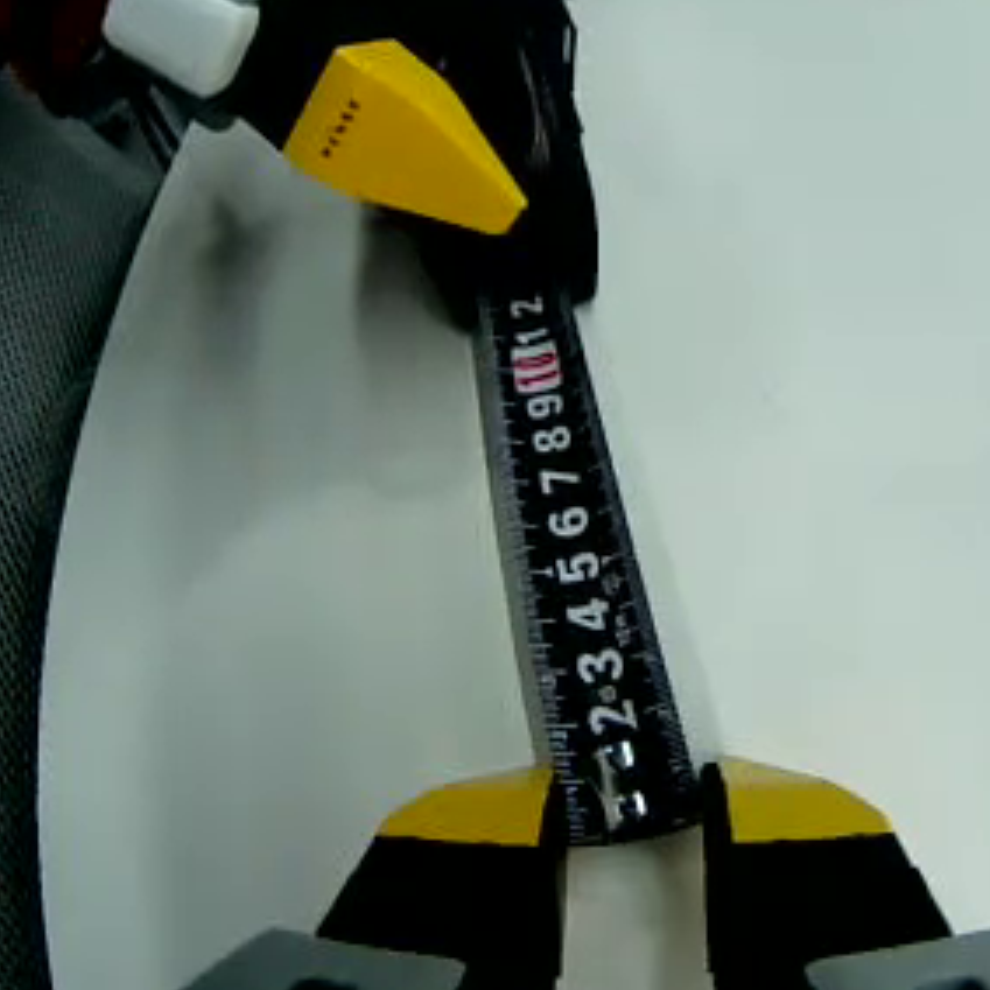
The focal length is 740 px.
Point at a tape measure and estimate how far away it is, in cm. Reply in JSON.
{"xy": [589, 645], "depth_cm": 12.5}
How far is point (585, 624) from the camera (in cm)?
12.7
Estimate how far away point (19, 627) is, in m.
0.164
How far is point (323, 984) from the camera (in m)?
0.050
